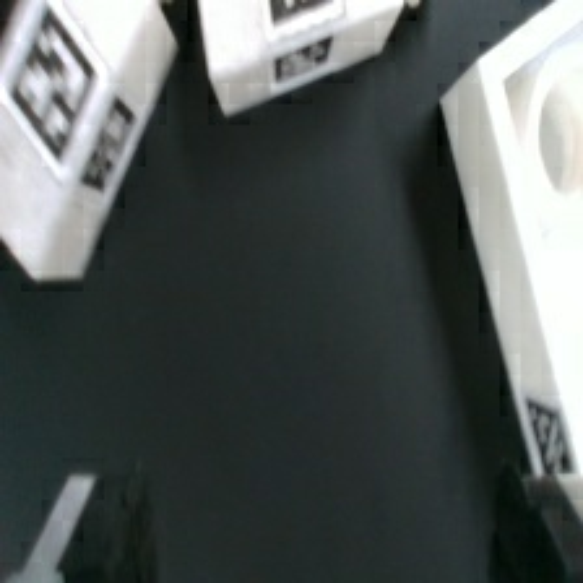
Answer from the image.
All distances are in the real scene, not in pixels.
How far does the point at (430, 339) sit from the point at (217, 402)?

~8.4 centimeters

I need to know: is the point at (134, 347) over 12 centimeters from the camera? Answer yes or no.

Yes.

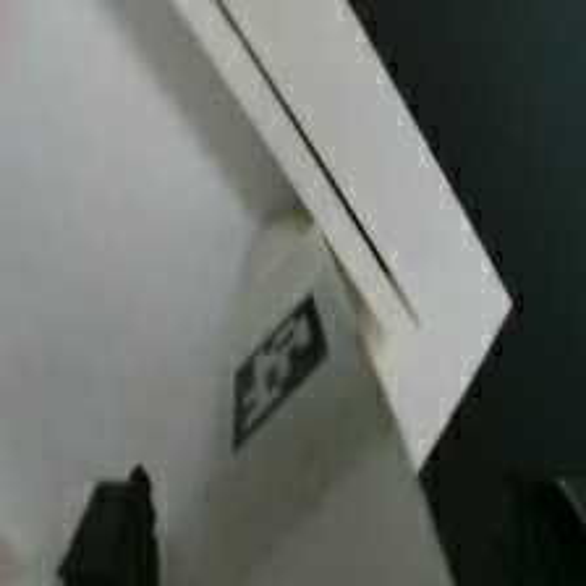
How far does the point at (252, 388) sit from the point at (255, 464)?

~1.6 centimeters

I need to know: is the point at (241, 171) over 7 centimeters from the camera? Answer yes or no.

Yes.

